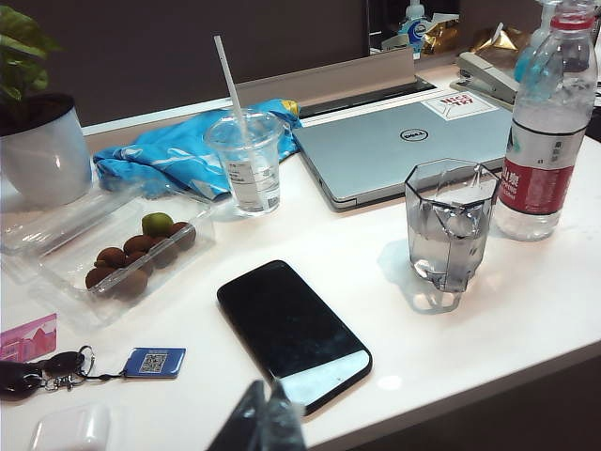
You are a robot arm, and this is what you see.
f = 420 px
The range from the camera to the point at (80, 25) is 70.7 cm.
Of the point at (377, 185) and the point at (22, 369), the one in front from the camera's view is the point at (22, 369).
Looking at the point at (116, 189) and the point at (294, 59), the one further back is the point at (294, 59).
